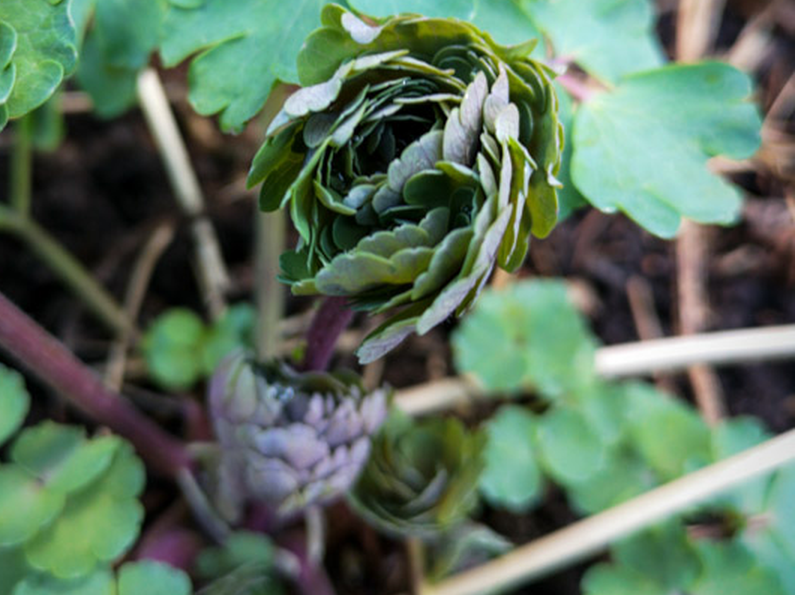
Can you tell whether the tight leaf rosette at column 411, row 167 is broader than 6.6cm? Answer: No
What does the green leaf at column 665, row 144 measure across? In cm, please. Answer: ~2.2cm
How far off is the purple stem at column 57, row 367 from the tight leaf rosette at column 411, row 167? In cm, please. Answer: ~6.1cm
